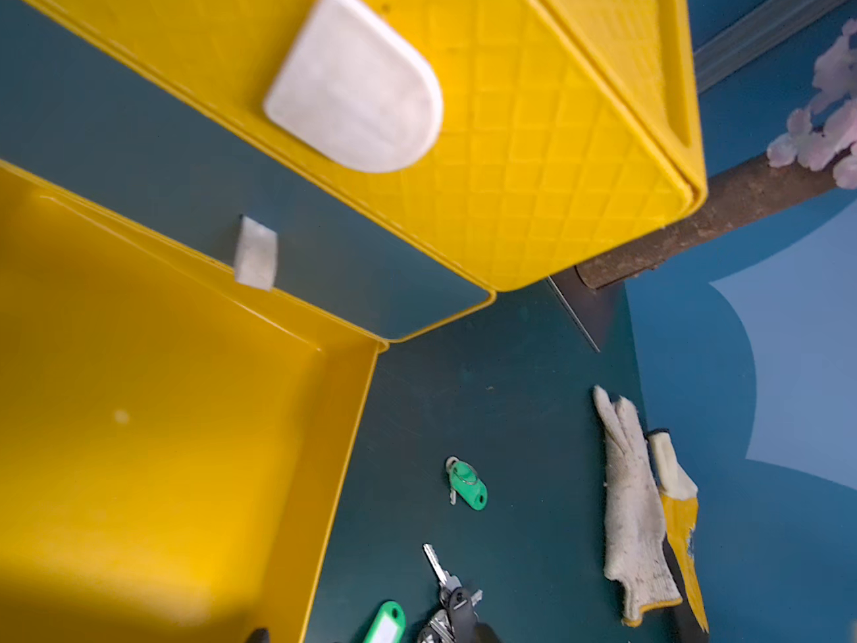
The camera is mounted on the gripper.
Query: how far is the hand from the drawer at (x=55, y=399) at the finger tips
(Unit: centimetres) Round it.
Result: Approximately 19 centimeters
